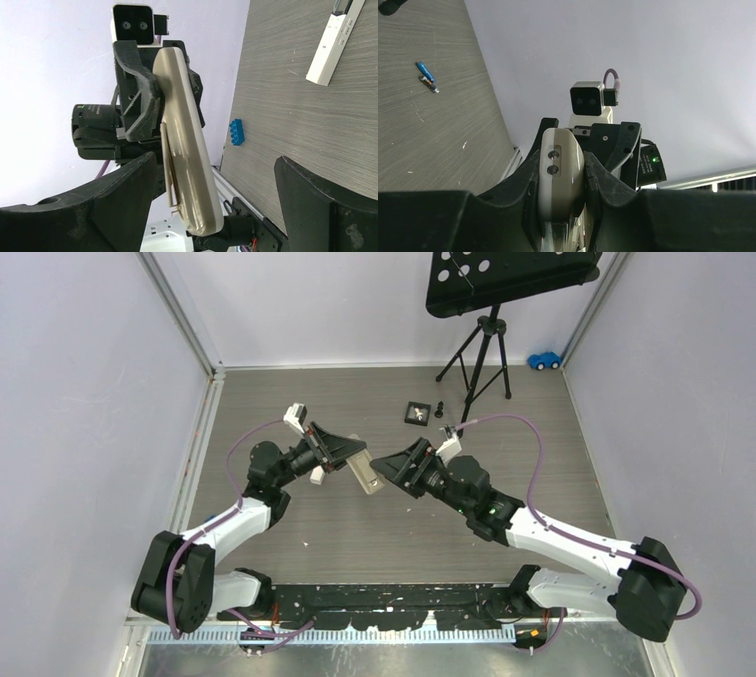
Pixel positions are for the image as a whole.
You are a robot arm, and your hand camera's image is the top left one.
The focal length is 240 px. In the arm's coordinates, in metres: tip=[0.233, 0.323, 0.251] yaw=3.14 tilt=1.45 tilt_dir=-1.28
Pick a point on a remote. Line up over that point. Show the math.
Remote: pixel (186, 144)
Spot straight below the gripper: (215, 160)
Gap right in the image ~ -0.005 m
Gap up in the image ~ 0.009 m
Image right, in the arm's axes = (cos(yaw), sin(yaw)) = (cos(3.14), sin(3.14)) = (-1.000, 0.002)
Image up, in the arm's axes = (-sin(yaw), cos(yaw)) = (-0.002, -1.000)
Move = gap right * image right + gap up * image up = -0.005 * (-1.000, 0.002) + 0.009 * (-0.002, -1.000) = (0.005, -0.009) m
New position = tip + move = (0.233, 0.323) + (0.005, -0.009) = (0.238, 0.314) m
Length of the move = sqrt(0.005**2 + (-0.009)**2) = 0.010 m
Lined up to begin with (within 0.02 m)? 0.010 < 0.02, so yes
